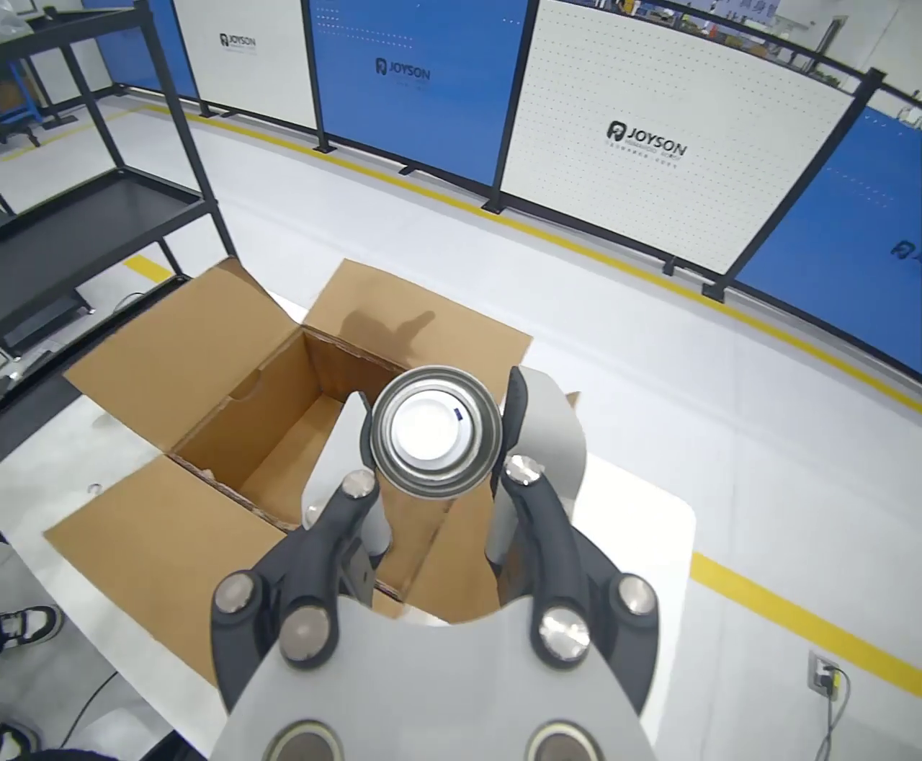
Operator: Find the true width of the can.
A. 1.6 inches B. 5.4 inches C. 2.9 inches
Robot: A. 1.6 inches
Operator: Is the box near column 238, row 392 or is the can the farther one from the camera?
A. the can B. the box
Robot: B. the box
